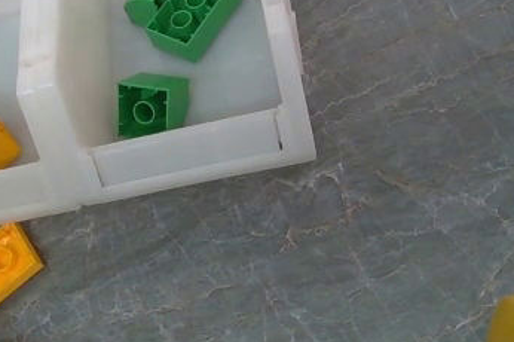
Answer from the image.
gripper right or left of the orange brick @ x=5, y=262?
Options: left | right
right
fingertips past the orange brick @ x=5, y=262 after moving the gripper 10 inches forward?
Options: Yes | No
Yes
